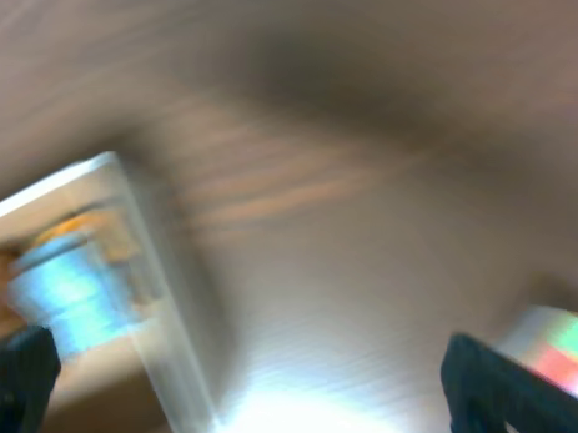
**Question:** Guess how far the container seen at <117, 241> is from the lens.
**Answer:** approx. 29.1 centimeters

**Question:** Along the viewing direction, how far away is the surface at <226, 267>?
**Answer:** approx. 33.4 centimeters

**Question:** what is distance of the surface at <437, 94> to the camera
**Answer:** approx. 34.5 centimeters

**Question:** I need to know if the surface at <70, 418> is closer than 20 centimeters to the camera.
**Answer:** nope

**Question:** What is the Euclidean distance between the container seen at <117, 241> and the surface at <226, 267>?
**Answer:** approx. 9.0 centimeters

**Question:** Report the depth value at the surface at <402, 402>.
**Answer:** approx. 32.2 centimeters

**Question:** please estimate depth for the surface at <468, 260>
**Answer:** approx. 33.2 centimeters

